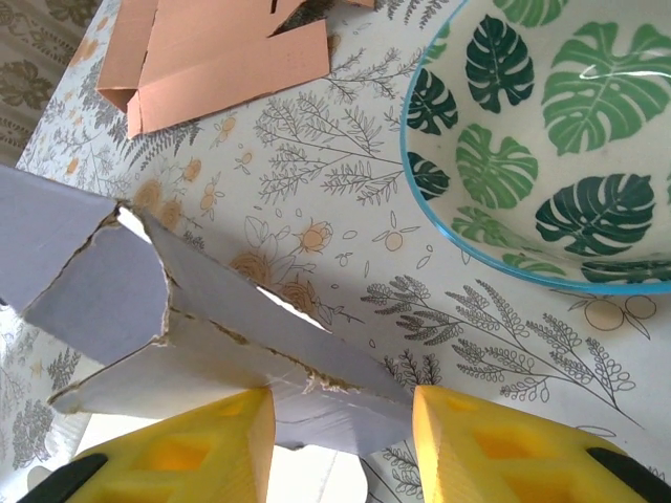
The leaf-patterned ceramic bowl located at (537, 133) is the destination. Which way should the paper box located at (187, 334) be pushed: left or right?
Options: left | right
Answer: right
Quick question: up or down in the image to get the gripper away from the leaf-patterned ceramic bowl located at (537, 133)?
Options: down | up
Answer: down
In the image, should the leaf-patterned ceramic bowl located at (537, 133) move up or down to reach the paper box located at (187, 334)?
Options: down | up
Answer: down
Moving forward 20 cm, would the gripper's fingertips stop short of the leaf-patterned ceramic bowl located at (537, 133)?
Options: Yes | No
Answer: No
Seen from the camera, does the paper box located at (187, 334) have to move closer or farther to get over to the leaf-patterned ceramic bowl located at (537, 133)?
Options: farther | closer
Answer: farther
